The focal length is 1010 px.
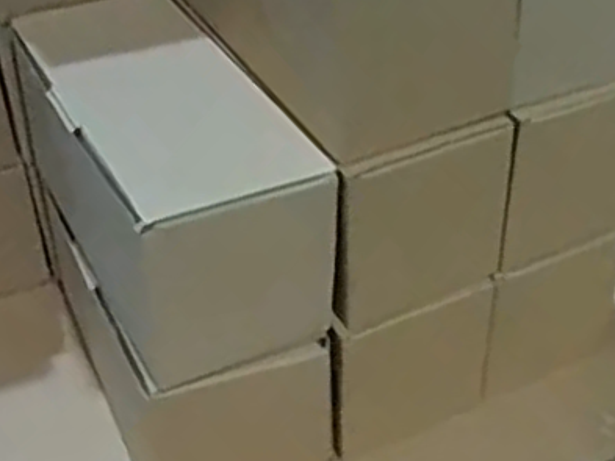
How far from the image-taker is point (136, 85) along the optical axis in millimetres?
526

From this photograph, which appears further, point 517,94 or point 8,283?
point 8,283

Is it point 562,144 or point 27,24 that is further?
point 27,24

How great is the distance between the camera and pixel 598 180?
0.53m

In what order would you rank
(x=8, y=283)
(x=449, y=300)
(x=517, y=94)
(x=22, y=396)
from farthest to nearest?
(x=8, y=283) > (x=22, y=396) > (x=449, y=300) > (x=517, y=94)

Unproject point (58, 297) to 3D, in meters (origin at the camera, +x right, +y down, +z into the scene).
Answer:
(-0.168, 0.045, 0.690)

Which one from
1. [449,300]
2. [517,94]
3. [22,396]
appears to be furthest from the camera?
[22,396]

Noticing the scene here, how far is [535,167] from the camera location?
50.6cm

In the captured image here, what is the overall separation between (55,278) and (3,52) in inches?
6.51

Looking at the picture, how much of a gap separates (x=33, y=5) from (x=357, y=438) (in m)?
0.30

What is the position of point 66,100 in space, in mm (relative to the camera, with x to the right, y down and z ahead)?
(-120, -65, 506)

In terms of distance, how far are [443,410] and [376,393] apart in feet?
0.17

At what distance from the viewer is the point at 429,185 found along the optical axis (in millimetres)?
475

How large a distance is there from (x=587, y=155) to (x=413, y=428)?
0.18 m

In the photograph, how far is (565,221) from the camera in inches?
21.19

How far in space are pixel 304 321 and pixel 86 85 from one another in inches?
6.43

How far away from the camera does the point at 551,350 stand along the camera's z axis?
1.944 ft

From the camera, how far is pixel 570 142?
1.665 ft

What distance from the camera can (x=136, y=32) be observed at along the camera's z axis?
0.60m

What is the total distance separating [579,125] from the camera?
0.50m

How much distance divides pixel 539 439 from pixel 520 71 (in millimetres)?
221

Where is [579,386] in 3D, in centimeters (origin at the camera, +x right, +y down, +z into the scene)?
(16.2, 9.3, 59.9)
